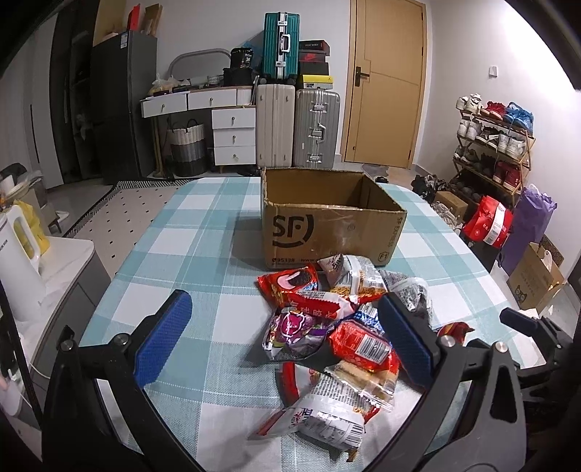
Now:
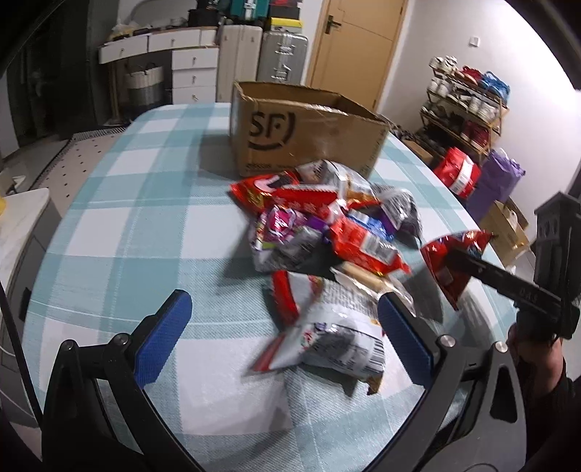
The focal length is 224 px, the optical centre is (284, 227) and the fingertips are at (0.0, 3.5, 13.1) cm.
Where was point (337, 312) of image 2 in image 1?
[323, 402]
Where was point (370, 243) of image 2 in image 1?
[365, 346]
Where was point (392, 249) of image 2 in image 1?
[385, 351]
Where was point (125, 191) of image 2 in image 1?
[165, 271]
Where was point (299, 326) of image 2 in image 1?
[294, 408]
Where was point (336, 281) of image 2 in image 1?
[330, 376]
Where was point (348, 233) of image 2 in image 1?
[346, 338]
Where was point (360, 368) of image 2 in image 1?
[338, 443]
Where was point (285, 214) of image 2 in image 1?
[296, 318]
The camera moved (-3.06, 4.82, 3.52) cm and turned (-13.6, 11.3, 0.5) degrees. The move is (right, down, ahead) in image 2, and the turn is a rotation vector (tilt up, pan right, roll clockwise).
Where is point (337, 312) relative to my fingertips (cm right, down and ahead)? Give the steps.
Match in image 1: (323, 402)
Lens distortion: too large to triangulate
Depth by eye ≈ 13.0 cm
Right of the camera ≈ 3.3 cm
Down from the camera ≈ 5.4 cm
From the fingertips = (right, down, depth) − fingertips = (3.3, 5.4, 13.0) − (0.0, 3.5, 13.1) = (3.3, 1.9, -0.1) cm
Between the fingers? maybe
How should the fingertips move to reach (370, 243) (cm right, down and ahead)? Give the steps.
Match in image 1: (365, 346)
Lens distortion: too large to triangulate
Depth by eye ≈ 16.1 cm
Right of the camera ≈ 6.5 cm
Down from the camera ≈ 1.2 cm
From the fingertips = (right, down, depth) − fingertips = (6.5, 1.2, 16.1) − (0.0, 3.5, 13.1) = (6.5, -2.3, 3.0) cm
Between the fingers? no
